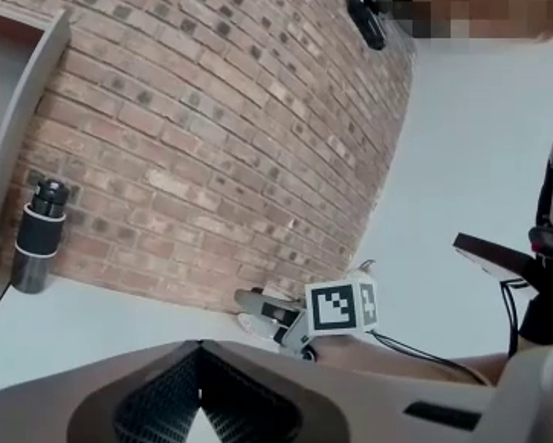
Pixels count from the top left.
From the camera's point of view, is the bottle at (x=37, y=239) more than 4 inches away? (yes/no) yes
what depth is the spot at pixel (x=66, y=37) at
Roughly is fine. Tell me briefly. Roughly 11 inches from the viewpoint.
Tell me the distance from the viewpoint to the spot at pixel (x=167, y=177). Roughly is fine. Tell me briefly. About 22 inches from the camera.
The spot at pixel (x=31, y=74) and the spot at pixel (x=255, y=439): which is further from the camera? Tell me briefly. The spot at pixel (x=31, y=74).
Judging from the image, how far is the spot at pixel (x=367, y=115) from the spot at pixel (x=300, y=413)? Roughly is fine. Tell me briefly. approx 47 inches
